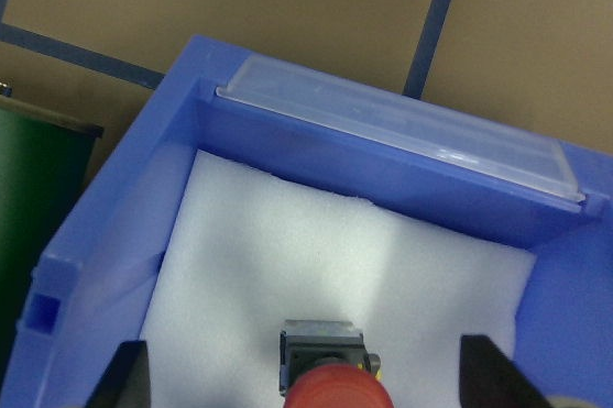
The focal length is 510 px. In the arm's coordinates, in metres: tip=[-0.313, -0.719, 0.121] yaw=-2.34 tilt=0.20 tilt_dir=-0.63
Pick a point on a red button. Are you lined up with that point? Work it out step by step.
Red button: at (332, 396)
Going straight down, the gripper lands at: (294, 305)
Gap right in the picture ≈ 0.011 m
Gap up in the picture ≈ -0.019 m
Picture right, in the arm's axes = (cos(yaw), sin(yaw)) = (cos(-2.34), sin(-2.34)) = (-0.696, -0.718)
Picture up, in the arm's axes = (-sin(yaw), cos(yaw)) = (0.718, -0.696)
Move = gap right · picture right + gap up · picture up = 0.011 · (-0.696, -0.718) + (-0.019) · (0.718, -0.696) = (-0.021, 0.005) m
New position = tip + move = (-0.313, -0.719) + (-0.021, 0.005) = (-0.334, -0.714) m
Length of the move = √((-0.021)² + 0.005²) = 0.022 m
Lined up (within 0.02 m)? 0.022 ≥ 0.02, so no
